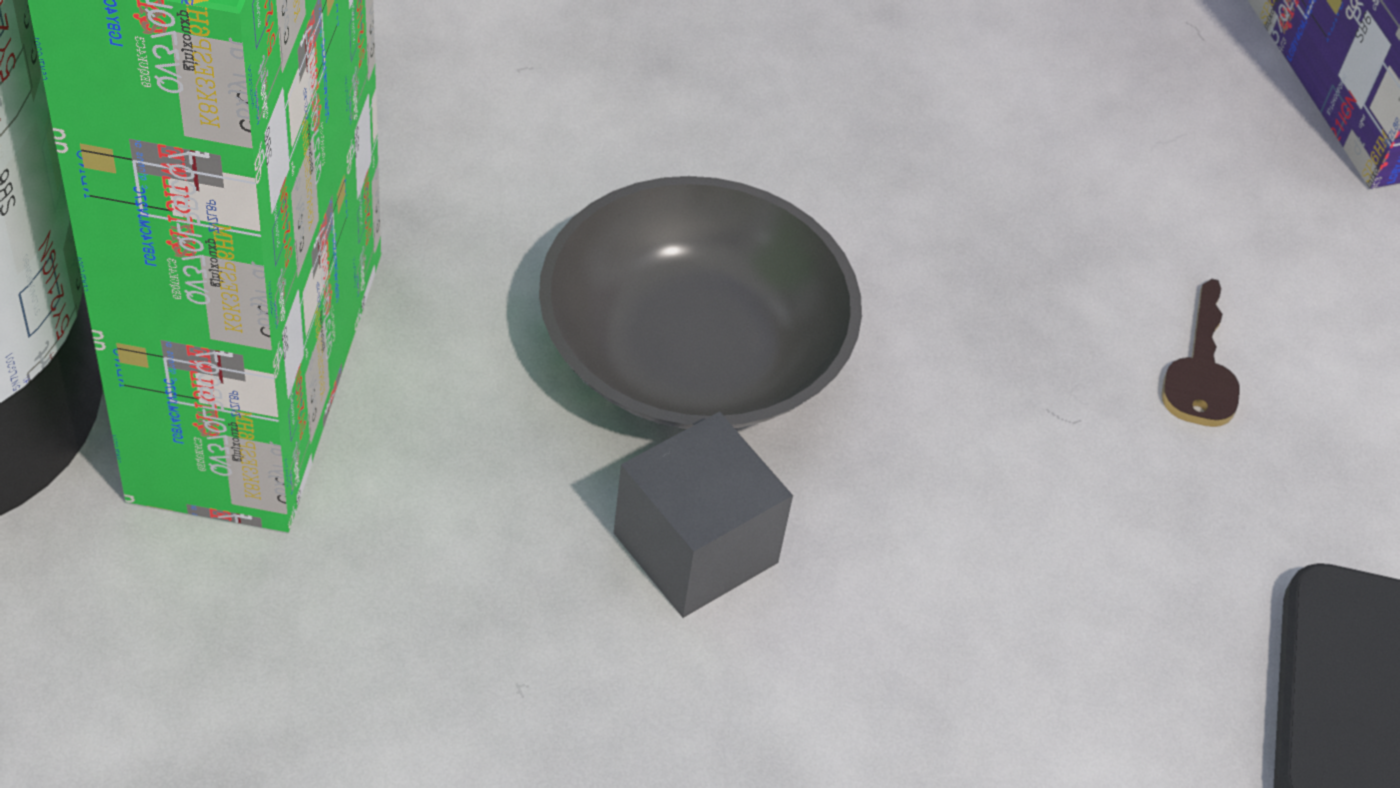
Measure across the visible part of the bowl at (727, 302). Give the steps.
Actual size ~ 8.2 cm
Edges: (540, 302), (861, 302)
Size in the image = 861 - 540 = 321 px
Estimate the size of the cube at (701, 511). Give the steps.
Actual size ~ 4.1 cm
Edges: (630, 553), (772, 471)
Size in the image = sqrt((772 - 630)**2 + (553 - 471)**2) = 164 px
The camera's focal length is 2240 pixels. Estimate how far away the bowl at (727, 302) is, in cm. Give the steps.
Distance from the camera = focal length * actual size / size in the image = 2240 * 8.2 / 321 = 57.2 cm
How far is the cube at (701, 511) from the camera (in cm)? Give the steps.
Distance from the camera = focal length * actual size / size in the image = 2240 * 4.1 / 164 = 56.0 cm
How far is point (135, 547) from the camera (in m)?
0.535
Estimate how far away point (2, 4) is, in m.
0.441
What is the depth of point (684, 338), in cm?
58.4
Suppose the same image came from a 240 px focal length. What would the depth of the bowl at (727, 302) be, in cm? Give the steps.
Distance from the camera = focal length * actual size / size in the image = 240 * 8.2 / 321 = 6.1 cm
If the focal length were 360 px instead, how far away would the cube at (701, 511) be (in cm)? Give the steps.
Distance from the camera = focal length * actual size / size in the image = 360 * 4.1 / 164 = 9.0 cm
